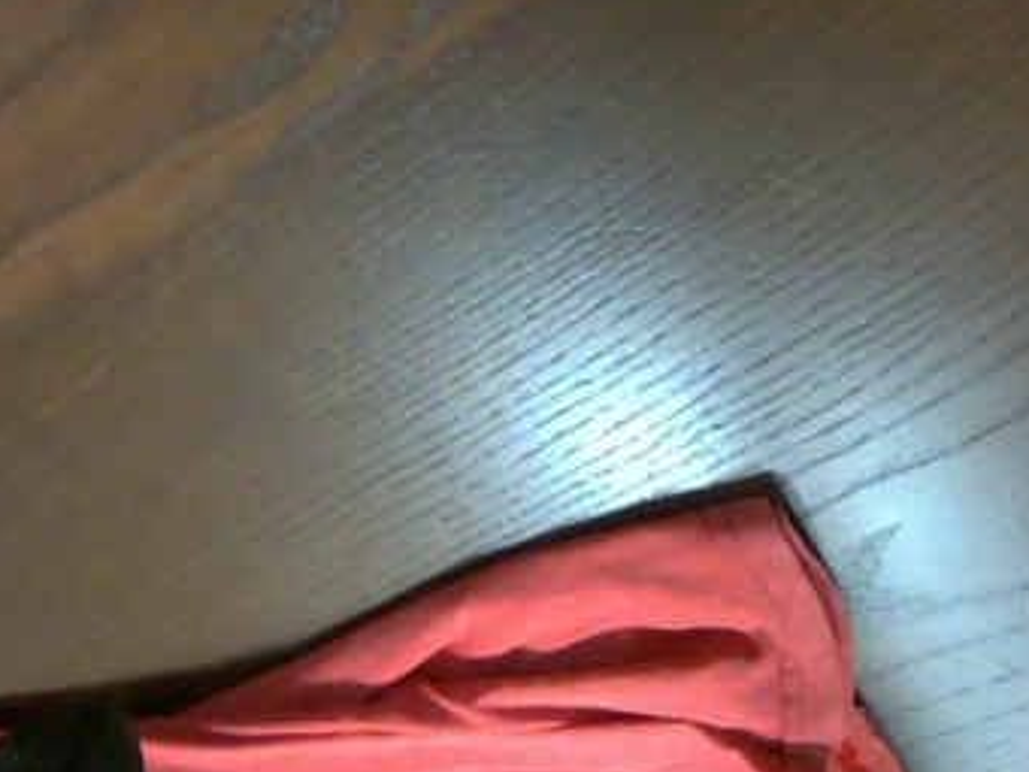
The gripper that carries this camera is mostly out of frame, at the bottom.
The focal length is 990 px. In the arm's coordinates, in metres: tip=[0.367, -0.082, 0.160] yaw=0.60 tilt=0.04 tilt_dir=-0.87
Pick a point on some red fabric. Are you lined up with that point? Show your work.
Red fabric: at (573, 755)
Where the gripper would land: (616, 234)
Gap right in the image: about -0.013 m
Gap up in the image: about -0.179 m
Image right, in the arm's axes = (cos(yaw), sin(yaw)) = (cos(0.60), sin(0.60)) = (0.825, 0.565)
Image up, in the arm's axes = (-sin(yaw), cos(yaw)) = (-0.565, 0.825)
Move = gap right * image right + gap up * image up = -0.013 * (0.825, 0.565) + (-0.179) * (-0.565, 0.825) = (0.090, -0.155) m
Goal = tip + move = (0.367, -0.082) + (0.090, -0.155) = (0.457, -0.237) m
Distance to move = sqrt(0.090^2 + (-0.155)^2) = 0.179 m
Lined up (within 0.02 m)? 0.179 >= 0.02, so no
